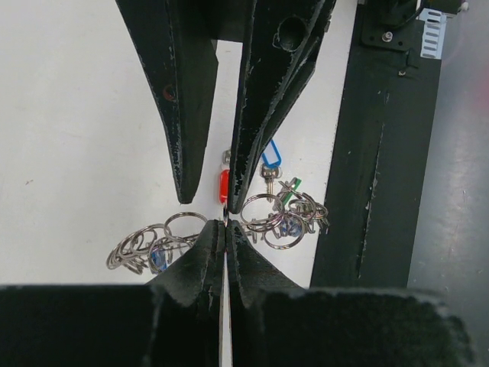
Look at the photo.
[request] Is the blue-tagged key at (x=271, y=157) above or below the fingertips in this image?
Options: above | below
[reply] above
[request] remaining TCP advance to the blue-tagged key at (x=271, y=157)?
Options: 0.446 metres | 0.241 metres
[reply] 0.241 metres
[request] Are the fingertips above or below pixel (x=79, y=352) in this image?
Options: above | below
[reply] above
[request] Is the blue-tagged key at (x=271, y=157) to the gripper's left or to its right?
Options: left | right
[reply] right
